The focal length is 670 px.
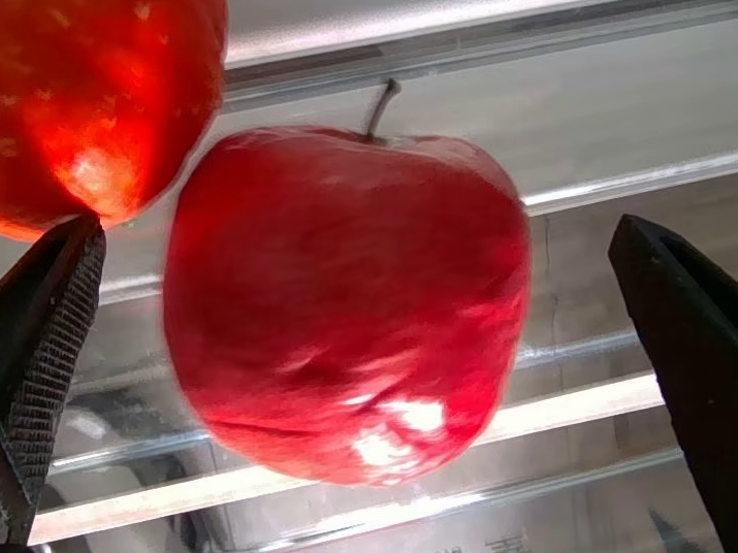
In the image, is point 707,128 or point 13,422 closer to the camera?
point 13,422

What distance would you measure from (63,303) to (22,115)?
42mm

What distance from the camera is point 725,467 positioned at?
94 millimetres

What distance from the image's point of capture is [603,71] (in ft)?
0.736

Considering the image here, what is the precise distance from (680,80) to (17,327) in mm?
222

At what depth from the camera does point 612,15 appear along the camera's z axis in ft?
0.715

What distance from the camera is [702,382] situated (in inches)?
3.85

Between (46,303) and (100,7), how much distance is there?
5.7 centimetres

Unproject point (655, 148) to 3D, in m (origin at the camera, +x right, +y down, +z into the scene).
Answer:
(0.098, -0.044, 0.236)

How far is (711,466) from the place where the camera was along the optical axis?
0.097 m

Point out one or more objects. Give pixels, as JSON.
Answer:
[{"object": "red apple", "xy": [348, 303]}]

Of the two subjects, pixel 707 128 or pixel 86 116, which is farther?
pixel 707 128

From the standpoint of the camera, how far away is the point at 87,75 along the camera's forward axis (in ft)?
0.372

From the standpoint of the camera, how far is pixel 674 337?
4.13 inches

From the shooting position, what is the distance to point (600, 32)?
220 mm

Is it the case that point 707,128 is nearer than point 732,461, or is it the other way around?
point 732,461

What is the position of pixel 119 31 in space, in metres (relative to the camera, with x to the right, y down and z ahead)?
(-0.045, -0.044, 0.114)

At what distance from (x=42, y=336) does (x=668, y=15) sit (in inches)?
8.50
